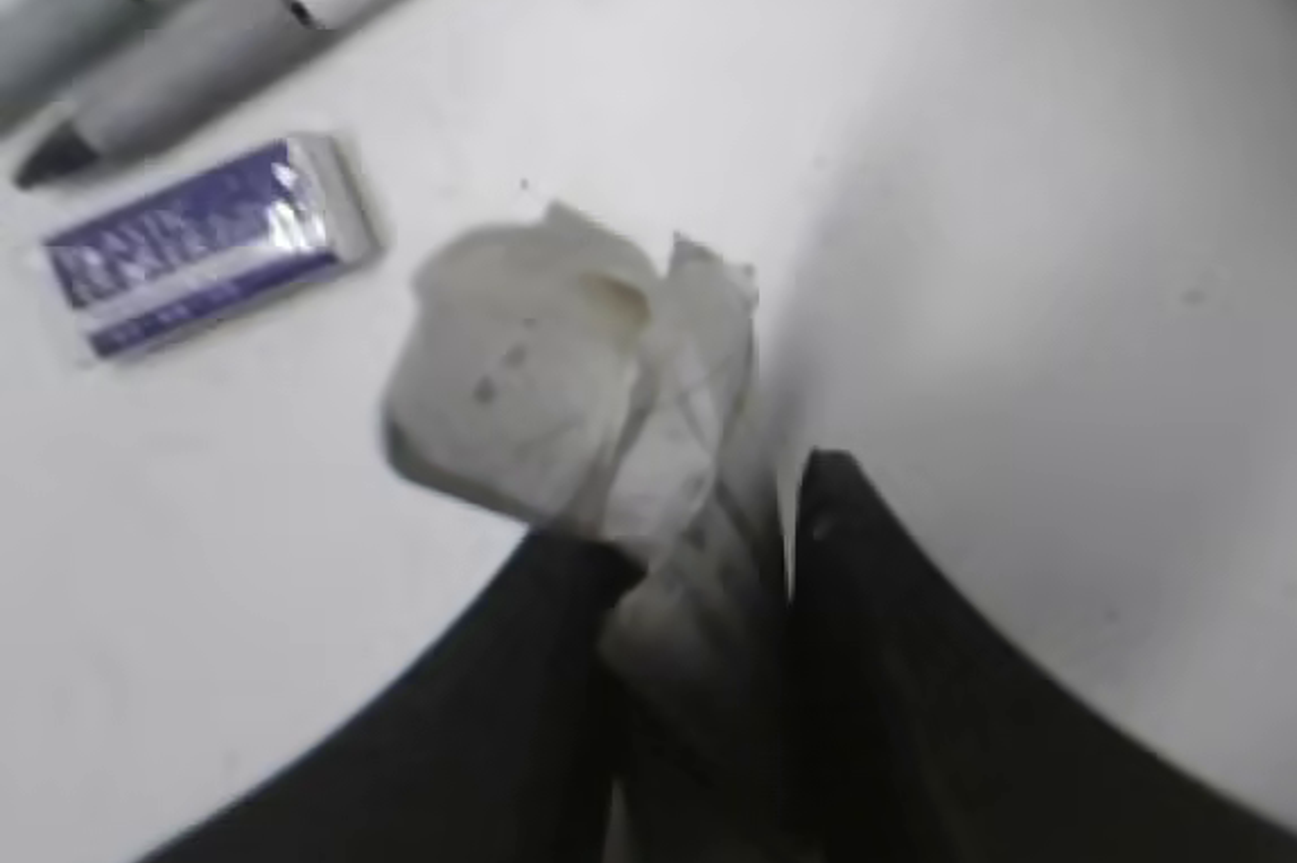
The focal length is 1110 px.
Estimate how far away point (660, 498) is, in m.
0.098
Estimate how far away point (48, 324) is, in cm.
17.5
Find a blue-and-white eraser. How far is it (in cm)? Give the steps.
Position in the image: (193, 254)
Endpoints: (59, 309), (356, 187)
Size in pixels = √((356 - 59)² + (309 - 187)²) = 321 px
Real size ≈ 4.7 cm
Distance = focal length · real size / size in pixels = 1110 · 4.7 / 321 = 16.3 cm
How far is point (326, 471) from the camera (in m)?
0.175
